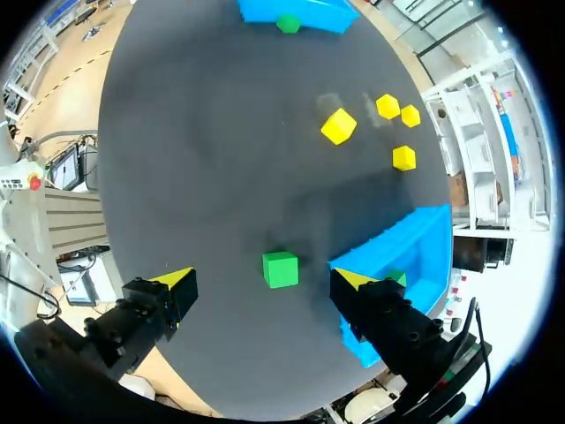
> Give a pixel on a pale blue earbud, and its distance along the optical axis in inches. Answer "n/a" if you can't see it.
n/a
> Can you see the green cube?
Yes
